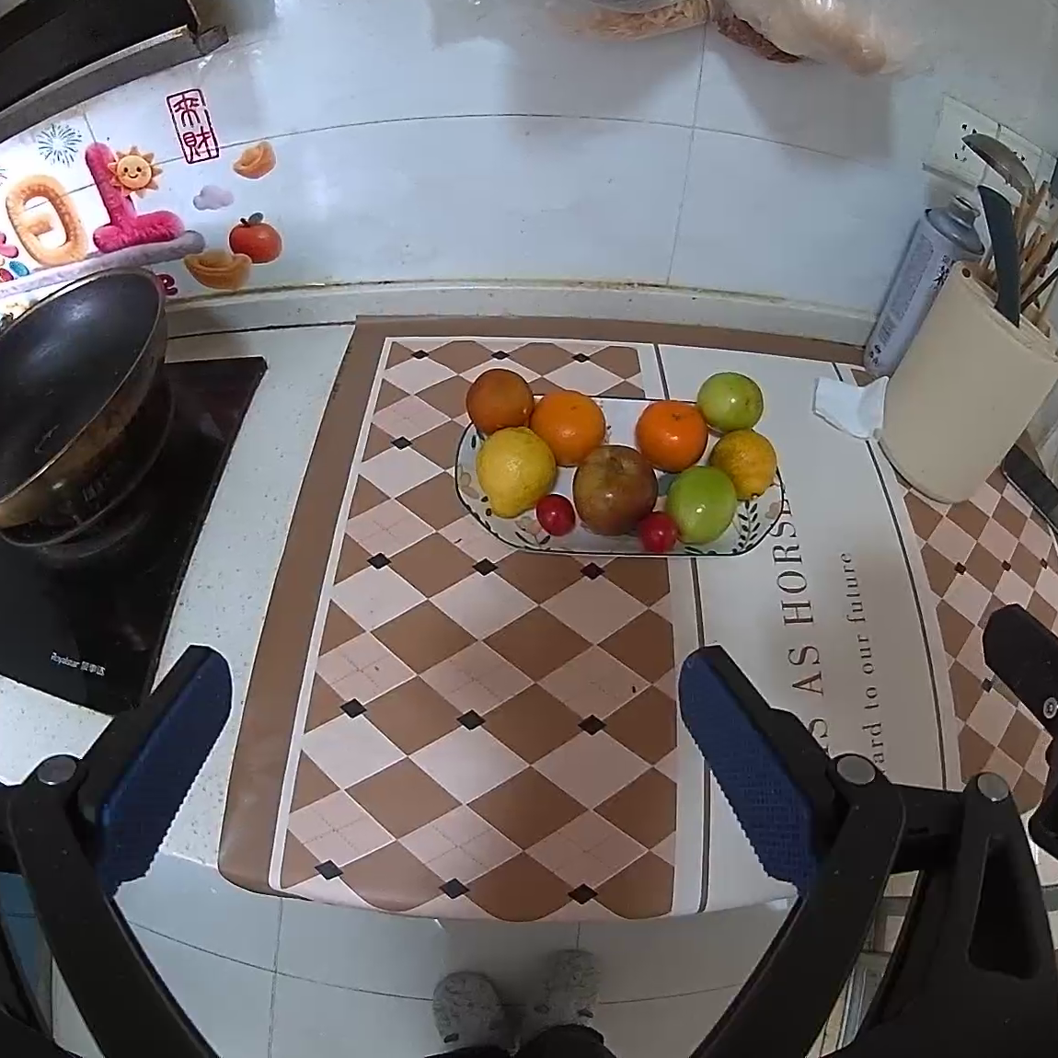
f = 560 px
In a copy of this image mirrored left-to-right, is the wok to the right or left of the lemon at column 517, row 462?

Right.

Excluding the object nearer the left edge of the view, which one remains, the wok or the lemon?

The lemon.

